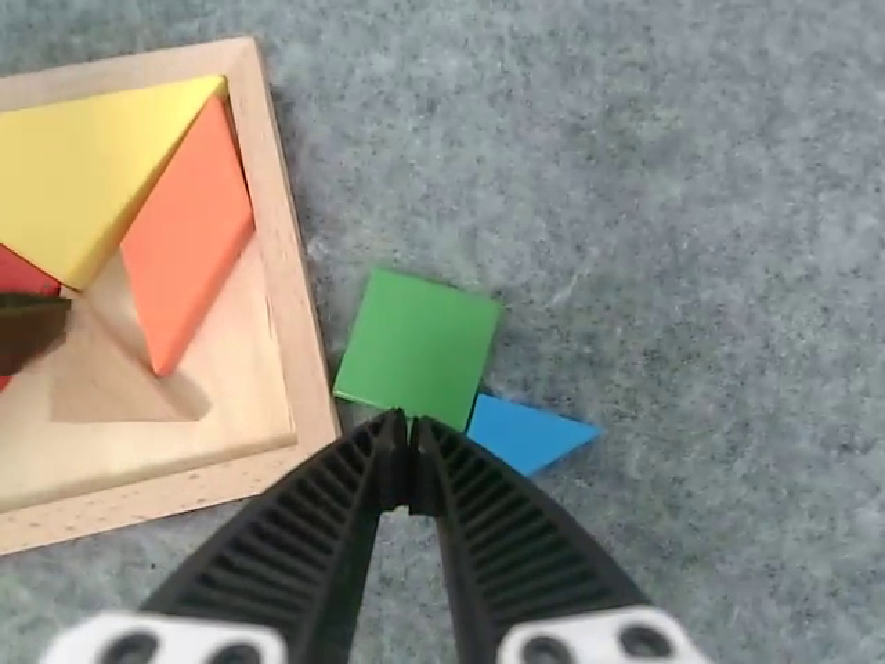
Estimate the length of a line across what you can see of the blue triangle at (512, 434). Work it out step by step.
Actual size ≈ 2.6 cm
Edges: (471, 420), (568, 453)
Apparent size = √((568 - 471)² + (453 - 420)²) = 102 px
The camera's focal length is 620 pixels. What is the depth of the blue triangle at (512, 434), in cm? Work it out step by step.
Distance = focal length × actual size / apparent size = 620 × 2.6 / 102 = 15.8 cm
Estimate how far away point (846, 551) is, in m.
0.170
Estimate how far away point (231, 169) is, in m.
0.166
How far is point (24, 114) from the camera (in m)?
0.165
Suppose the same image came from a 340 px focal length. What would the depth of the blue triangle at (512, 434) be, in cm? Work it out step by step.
Distance = focal length × actual size / apparent size = 340 × 2.6 / 102 = 8.7 cm
